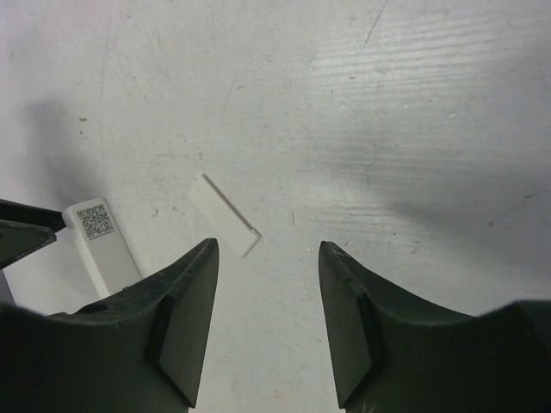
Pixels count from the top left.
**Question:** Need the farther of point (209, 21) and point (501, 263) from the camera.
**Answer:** Point (209, 21), by depth.

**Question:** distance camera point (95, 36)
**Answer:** Its depth is about 25.9 centimeters.

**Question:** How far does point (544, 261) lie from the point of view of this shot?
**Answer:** Its depth is about 14.0 centimeters.

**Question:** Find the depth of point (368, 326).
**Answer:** The depth is 7.7 centimeters.

